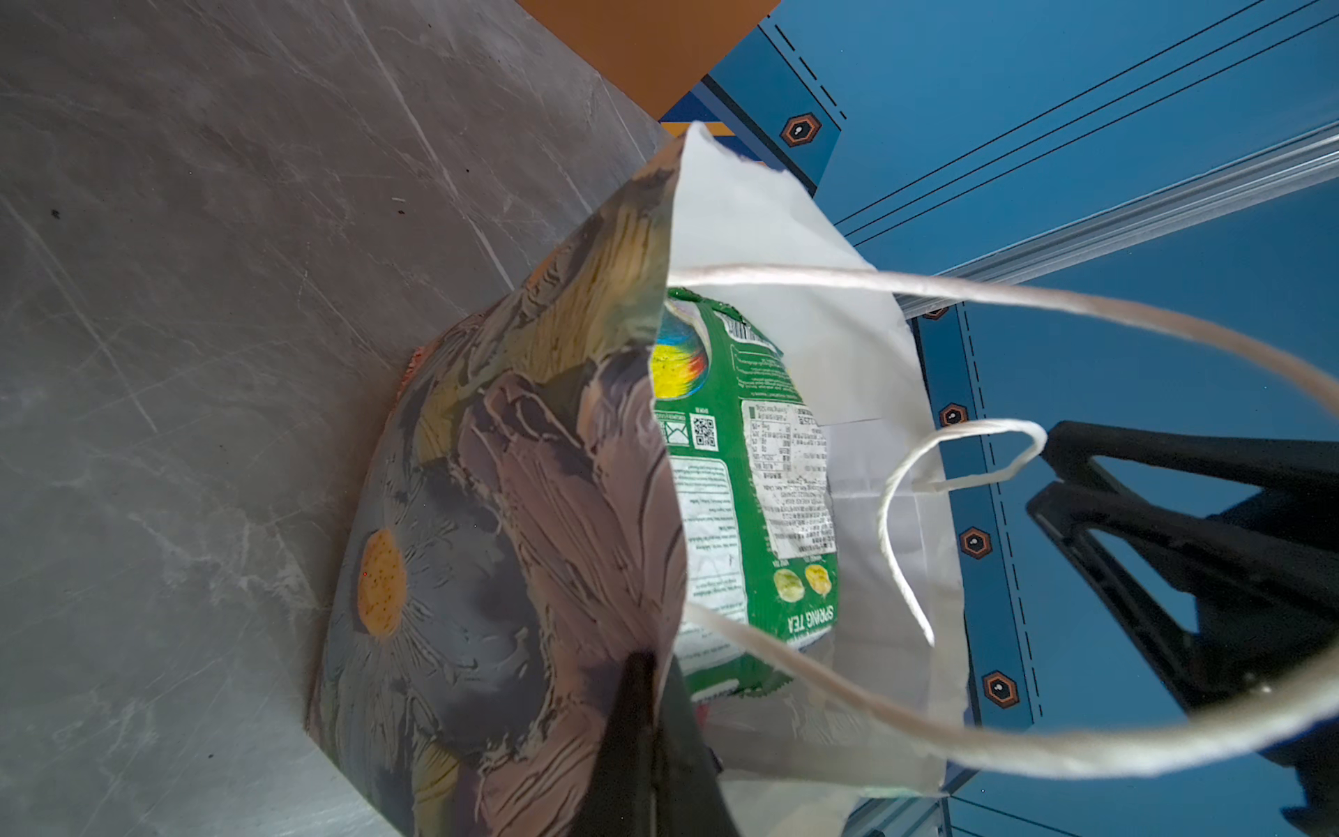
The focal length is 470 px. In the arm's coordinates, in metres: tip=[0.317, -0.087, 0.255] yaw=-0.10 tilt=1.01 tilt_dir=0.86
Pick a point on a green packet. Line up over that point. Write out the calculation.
Green packet: at (746, 443)
Going straight down, the gripper lands at: (357, 612)
Gap right in the image ≈ 0.074 m
Gap up in the image ≈ 0.064 m
Image right, in the arm's axes = (cos(yaw), sin(yaw)) = (cos(-0.10), sin(-0.10)) = (0.995, -0.100)
Image up, in the arm's axes = (-sin(yaw), cos(yaw)) = (0.100, 0.995)
Move = gap right * image right + gap up * image up = 0.074 * (0.995, -0.100) + 0.064 * (0.100, 0.995) = (0.080, 0.056) m
Target = tip + move = (0.317, -0.087) + (0.080, 0.056) = (0.397, -0.031) m
Distance to move = sqrt(0.080^2 + 0.056^2) = 0.098 m
Lined up before moving (within 0.02 m)? 0.098 >= 0.02, so no
